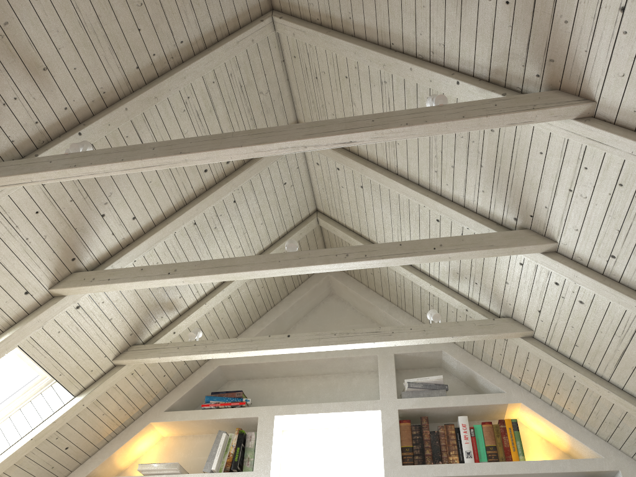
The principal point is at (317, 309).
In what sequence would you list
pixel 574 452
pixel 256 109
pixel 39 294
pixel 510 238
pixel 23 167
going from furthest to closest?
pixel 574 452
pixel 256 109
pixel 39 294
pixel 510 238
pixel 23 167

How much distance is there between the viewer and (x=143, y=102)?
2172mm

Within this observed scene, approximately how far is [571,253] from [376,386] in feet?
5.14

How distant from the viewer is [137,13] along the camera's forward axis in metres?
2.02

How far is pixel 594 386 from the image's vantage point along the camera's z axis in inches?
95.4

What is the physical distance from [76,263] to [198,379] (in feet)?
3.86

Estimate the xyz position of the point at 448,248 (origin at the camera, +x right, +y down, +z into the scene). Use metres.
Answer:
(0.51, -0.24, 2.15)

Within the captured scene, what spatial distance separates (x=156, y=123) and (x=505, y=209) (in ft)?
4.87

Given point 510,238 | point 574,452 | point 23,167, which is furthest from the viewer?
point 574,452

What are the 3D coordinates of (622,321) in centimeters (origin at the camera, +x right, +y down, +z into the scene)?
(117, 5, 210)

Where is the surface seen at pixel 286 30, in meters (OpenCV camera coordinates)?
(-0.14, -1.20, 2.35)

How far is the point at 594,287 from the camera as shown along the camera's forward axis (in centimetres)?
203

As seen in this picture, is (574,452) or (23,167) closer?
(23,167)

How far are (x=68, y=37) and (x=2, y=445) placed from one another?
6.35ft

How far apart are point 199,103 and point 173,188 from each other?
400 mm

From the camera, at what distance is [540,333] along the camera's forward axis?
8.29 feet

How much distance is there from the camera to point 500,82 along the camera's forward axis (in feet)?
5.88

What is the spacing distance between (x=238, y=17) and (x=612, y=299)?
188cm

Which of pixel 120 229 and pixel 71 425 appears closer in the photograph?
pixel 120 229

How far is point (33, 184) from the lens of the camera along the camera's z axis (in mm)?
1892

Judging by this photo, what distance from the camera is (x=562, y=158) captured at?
1.81m

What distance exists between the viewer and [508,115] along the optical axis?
64.5 inches

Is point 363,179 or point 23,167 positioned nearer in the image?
point 23,167
